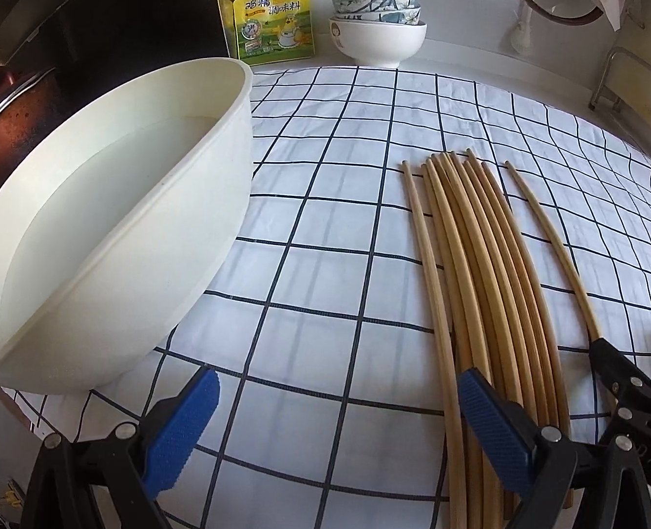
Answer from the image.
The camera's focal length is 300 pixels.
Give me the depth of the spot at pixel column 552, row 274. 147 mm
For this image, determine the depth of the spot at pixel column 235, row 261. 167 mm
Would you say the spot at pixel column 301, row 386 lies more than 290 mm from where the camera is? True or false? false
